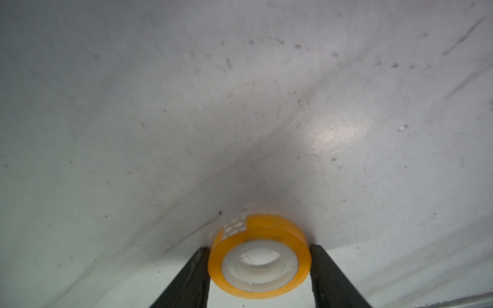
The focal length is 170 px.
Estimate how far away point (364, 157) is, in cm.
7.1
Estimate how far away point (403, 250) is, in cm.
9.9
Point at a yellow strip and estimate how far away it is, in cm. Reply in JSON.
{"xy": [266, 227], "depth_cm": 7.5}
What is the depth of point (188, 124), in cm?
6.2
